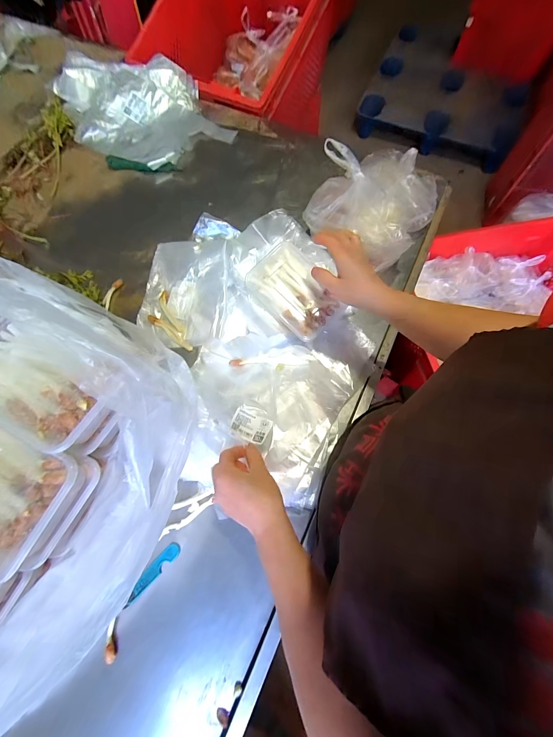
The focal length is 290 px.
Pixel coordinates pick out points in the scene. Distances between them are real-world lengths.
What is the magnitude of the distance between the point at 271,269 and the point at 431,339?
0.937ft

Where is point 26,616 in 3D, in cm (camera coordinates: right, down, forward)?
(-22.0, 21.8, 25.3)

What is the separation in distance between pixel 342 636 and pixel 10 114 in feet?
3.902

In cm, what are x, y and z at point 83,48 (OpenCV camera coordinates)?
(-53.2, -88.5, 79.2)

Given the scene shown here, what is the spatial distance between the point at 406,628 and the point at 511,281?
1110 millimetres

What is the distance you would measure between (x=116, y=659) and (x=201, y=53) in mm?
1763

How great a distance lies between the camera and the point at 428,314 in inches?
14.54

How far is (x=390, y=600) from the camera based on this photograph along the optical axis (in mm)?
148

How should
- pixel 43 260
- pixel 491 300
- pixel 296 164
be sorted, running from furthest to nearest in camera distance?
1. pixel 491 300
2. pixel 296 164
3. pixel 43 260

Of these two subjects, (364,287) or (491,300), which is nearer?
(364,287)

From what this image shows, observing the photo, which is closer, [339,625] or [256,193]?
[339,625]

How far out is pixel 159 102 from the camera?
2.311ft

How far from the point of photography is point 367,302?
1.298 feet

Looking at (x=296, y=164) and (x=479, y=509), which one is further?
(x=296, y=164)

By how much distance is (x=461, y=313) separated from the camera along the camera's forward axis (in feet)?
1.174

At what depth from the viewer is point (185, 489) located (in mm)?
438

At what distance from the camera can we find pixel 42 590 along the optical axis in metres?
0.266

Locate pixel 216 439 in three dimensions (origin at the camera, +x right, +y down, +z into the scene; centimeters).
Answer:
(-8.5, 10.1, 40.8)

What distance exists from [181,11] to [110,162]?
0.853m

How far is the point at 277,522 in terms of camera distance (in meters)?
0.296

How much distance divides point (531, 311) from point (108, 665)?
123.3 centimetres

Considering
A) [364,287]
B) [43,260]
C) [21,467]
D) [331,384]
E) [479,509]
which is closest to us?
[479,509]

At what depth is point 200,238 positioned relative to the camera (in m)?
0.602
